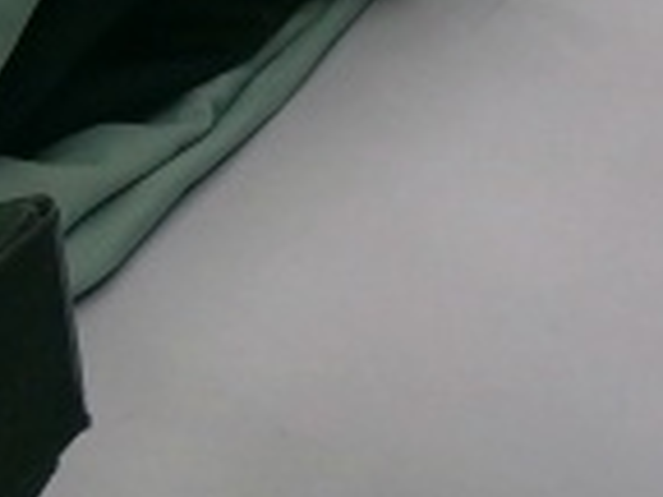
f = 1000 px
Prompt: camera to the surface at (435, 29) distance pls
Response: 8.2 inches

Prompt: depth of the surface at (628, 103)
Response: 7.3 inches

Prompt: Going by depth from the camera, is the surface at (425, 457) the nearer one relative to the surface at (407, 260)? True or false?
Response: true

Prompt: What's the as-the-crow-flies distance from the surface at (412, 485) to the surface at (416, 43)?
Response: 4.0 inches

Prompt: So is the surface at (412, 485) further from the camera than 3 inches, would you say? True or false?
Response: true

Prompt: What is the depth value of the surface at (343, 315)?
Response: 6.4 inches

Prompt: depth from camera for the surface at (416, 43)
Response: 8.1 inches

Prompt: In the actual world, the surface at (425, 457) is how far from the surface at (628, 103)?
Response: 3.3 inches

